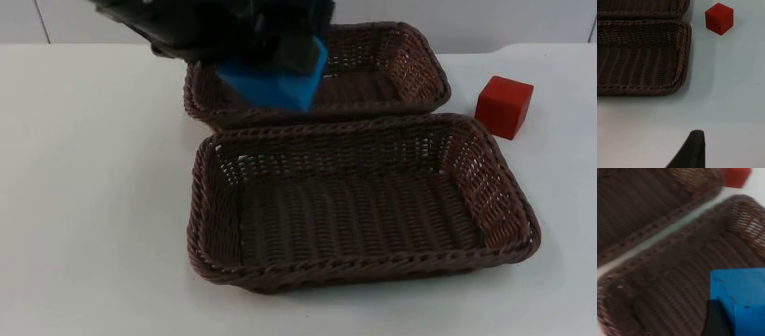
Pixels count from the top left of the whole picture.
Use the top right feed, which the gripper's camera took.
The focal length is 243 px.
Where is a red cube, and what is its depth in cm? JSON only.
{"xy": [719, 19], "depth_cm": 55.9}
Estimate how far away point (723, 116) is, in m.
0.45
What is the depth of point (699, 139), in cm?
10.3
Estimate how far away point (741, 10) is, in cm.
65.9
